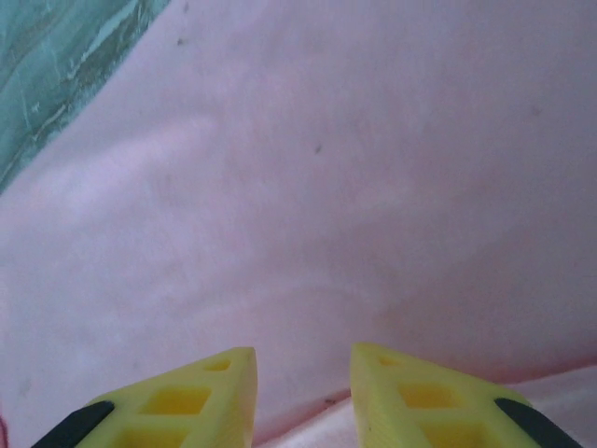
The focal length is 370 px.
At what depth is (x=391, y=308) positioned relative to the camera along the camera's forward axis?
105 millimetres

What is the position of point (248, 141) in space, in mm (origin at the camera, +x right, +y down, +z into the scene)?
(-18, -29, 129)

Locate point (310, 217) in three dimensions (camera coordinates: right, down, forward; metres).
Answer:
(0.003, -0.002, 0.118)

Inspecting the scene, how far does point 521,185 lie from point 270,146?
0.247 feet

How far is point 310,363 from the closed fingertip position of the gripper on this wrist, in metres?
0.029

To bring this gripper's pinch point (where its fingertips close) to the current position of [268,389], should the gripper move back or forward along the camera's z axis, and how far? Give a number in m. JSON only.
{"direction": "forward", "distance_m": 0.036}

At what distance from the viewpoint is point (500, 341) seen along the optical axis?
0.300 ft

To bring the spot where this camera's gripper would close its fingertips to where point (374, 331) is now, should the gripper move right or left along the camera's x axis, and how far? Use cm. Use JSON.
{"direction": "right", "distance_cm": 2.1}

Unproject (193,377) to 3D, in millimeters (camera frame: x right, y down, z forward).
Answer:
(-22, 31, 74)

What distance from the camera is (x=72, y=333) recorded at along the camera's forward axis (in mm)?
193

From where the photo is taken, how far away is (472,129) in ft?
0.305

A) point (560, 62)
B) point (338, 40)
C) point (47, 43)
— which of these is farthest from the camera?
point (47, 43)

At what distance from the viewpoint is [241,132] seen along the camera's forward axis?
0.130 m

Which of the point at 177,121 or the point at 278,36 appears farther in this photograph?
the point at 177,121

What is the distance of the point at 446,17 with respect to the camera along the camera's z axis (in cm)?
9.5

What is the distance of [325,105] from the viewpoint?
4.47 inches

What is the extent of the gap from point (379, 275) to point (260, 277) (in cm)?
4.3

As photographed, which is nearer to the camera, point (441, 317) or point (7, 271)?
point (441, 317)

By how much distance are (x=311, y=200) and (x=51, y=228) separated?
0.535 ft

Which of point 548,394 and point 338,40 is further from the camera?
point 338,40

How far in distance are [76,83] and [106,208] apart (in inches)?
2.67

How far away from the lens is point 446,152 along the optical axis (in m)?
0.096

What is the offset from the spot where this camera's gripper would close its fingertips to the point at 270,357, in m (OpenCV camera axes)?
(-0.011, 0.011, 0.034)

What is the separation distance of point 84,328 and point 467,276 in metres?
0.185

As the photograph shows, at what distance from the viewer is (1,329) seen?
0.773ft

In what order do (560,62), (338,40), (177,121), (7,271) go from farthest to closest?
(7,271) → (177,121) → (338,40) → (560,62)

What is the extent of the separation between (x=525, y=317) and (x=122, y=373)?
0.170 m
